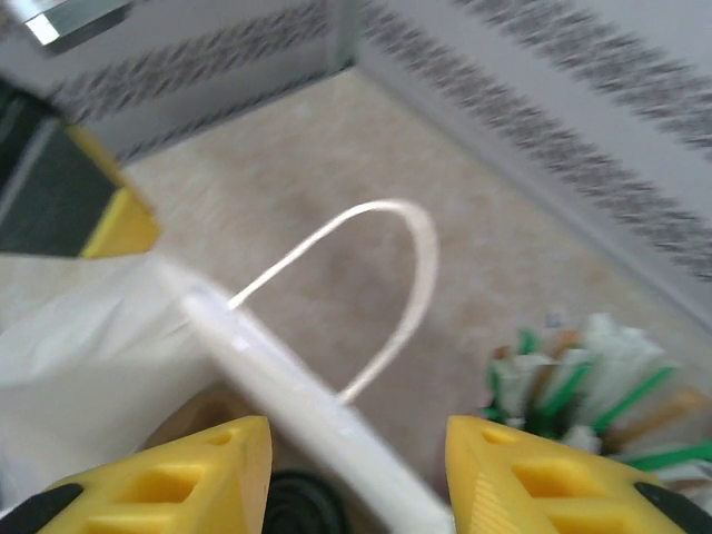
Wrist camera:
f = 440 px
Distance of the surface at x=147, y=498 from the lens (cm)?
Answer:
Around 7.0 centimetres.
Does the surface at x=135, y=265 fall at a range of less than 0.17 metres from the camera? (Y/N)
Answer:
N
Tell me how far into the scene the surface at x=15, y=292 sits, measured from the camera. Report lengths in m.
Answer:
I'd estimate 0.513 metres.
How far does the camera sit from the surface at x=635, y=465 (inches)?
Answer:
About 11.3 inches.
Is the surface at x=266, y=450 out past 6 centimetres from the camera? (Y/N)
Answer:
Y
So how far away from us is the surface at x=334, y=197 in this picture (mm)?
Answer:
Roughly 632 millimetres.
